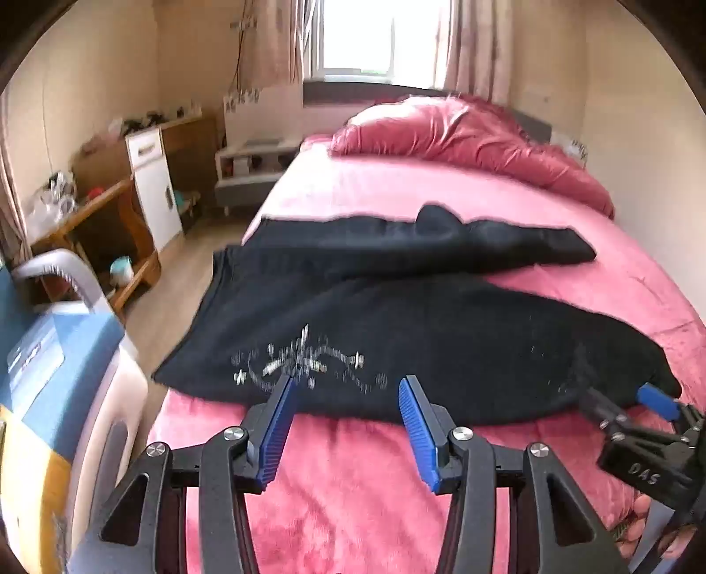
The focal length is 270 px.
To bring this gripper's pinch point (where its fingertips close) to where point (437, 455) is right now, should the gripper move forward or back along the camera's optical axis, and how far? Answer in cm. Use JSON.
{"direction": "back", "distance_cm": 6.2}

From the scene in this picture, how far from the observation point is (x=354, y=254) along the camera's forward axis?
0.337m

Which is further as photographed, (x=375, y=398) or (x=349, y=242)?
(x=349, y=242)

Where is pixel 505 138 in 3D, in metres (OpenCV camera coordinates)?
(0.736, -0.784, 0.915)

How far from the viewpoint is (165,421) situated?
0.212m

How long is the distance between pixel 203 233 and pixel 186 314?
2.383 feet

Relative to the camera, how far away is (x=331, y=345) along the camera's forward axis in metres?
0.269

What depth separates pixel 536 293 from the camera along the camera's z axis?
0.316m

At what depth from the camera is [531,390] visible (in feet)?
0.744

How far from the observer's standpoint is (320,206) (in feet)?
1.795

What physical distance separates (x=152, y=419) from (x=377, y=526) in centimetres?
78.0

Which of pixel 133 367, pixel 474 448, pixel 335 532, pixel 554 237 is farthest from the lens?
pixel 133 367

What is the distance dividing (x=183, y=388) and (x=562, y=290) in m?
0.546

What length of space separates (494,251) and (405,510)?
34.8 cm

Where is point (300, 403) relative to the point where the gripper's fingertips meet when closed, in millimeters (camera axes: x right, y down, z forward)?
(-40, 49, 95)

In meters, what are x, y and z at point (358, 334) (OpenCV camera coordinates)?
(0.012, 0.028, 0.277)

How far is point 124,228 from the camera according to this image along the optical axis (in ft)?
2.843

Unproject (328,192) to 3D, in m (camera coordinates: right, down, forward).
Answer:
(-0.043, -0.277, 0.611)

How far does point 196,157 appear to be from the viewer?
1496mm

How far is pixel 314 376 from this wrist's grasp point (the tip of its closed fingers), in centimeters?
12.0

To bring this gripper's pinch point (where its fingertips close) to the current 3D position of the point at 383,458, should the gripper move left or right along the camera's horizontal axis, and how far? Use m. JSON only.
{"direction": "right", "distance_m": 0.030}

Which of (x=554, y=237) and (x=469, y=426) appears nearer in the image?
(x=469, y=426)

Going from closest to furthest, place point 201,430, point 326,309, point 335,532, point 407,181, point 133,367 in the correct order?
1. point 335,532
2. point 201,430
3. point 326,309
4. point 133,367
5. point 407,181

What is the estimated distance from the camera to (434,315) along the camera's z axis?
29.5 centimetres

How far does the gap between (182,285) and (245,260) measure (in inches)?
37.10

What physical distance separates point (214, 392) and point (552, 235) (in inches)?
26.85
